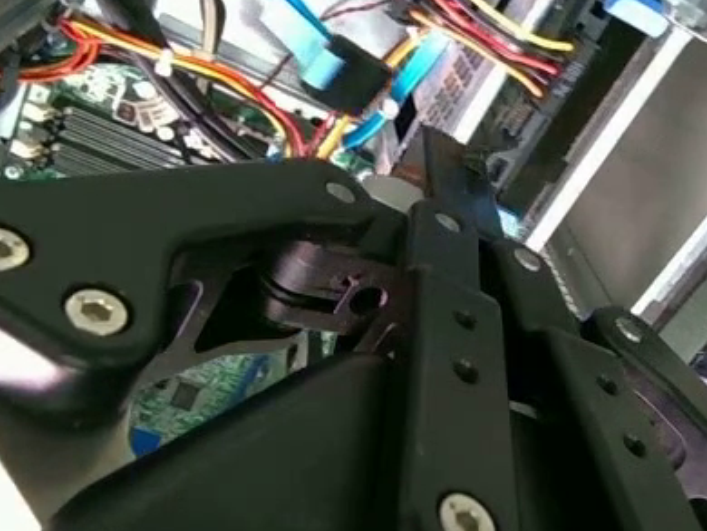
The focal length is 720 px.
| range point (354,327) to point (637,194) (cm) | 21.6 |
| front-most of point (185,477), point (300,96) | point (185,477) |
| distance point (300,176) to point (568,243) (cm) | 23.7 |
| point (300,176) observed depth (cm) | 11.2 |
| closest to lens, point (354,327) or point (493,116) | point (354,327) |
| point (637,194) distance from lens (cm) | 29.1 |
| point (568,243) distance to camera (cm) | 32.4 |
